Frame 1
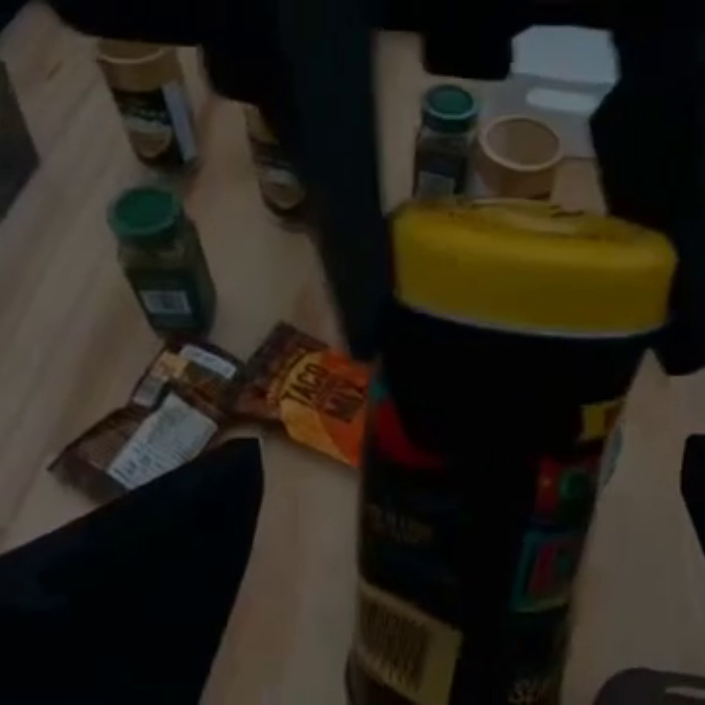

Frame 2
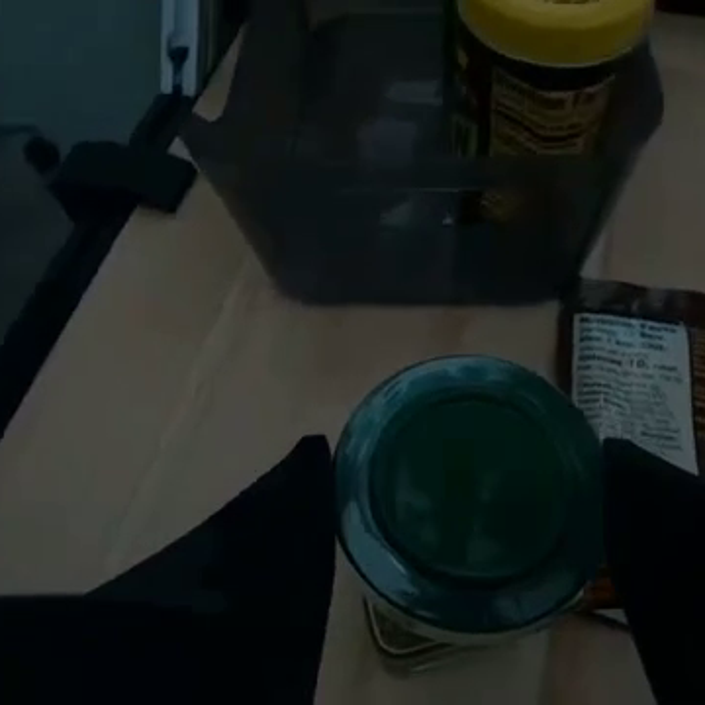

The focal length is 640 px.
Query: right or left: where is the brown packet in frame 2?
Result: Right.
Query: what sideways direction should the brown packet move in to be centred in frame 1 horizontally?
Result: Right.
